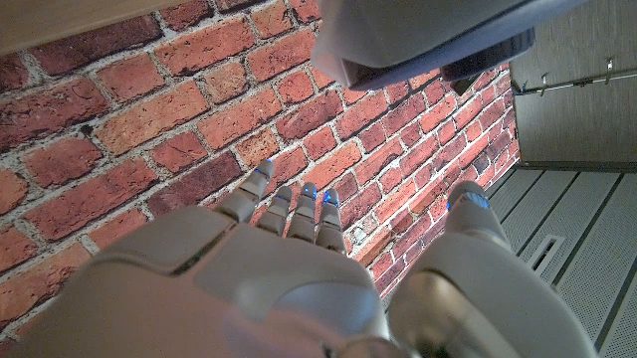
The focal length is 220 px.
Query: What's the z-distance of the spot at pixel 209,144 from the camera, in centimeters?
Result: Depth: 46 centimeters.
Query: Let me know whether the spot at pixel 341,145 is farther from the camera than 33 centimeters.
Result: Yes.
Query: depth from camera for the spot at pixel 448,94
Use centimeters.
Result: It's 75 centimeters away.
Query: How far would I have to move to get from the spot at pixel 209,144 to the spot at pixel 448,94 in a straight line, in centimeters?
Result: approx 76 centimeters
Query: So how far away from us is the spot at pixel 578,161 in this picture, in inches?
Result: That's 63 inches.
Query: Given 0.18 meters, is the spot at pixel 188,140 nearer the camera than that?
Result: No.
